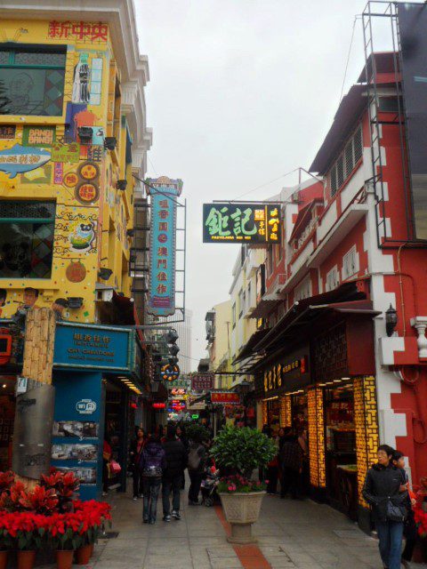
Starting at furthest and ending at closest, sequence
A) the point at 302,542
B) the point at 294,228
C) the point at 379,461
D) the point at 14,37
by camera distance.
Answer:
the point at 294,228, the point at 14,37, the point at 302,542, the point at 379,461

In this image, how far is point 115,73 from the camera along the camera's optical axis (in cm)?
1536

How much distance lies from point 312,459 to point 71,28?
42.3 feet

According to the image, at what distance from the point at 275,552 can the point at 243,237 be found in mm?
10378

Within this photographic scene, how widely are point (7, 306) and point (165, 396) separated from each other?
25.9m

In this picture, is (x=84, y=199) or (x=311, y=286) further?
(x=311, y=286)

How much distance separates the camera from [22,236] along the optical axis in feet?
43.7

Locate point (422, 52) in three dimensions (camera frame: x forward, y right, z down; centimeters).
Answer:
(1165, 435, -483)

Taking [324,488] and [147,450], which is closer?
[147,450]

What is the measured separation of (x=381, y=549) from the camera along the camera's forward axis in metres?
7.61

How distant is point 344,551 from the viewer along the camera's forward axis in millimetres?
9219

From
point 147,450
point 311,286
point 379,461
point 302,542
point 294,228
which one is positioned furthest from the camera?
point 294,228

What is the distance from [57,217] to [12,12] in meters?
5.46

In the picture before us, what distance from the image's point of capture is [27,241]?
43.6ft

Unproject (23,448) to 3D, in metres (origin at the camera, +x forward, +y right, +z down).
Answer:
(9.45, -3.22, 2.78)

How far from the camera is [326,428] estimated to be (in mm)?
14289

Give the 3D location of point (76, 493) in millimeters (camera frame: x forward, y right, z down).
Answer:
(8898, -2190, 3339)

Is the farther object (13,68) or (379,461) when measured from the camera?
(13,68)

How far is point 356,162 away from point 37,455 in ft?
30.6

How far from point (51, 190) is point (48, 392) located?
5.39 m

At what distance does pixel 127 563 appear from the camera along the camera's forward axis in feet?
27.6

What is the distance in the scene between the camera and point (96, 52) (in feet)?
46.1

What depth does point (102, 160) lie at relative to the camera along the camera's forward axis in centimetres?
1354
